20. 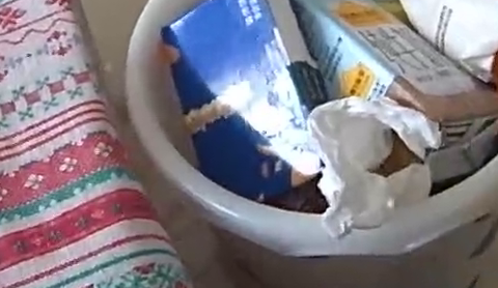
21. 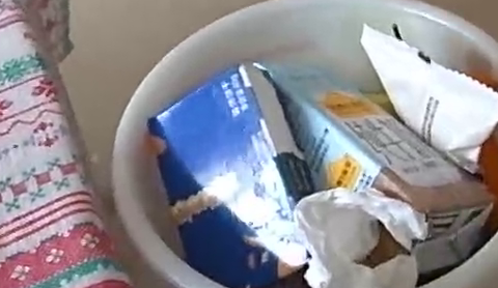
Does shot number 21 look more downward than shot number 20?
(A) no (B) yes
A
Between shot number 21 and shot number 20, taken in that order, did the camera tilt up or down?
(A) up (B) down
B
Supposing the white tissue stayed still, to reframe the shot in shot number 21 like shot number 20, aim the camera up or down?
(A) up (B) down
B
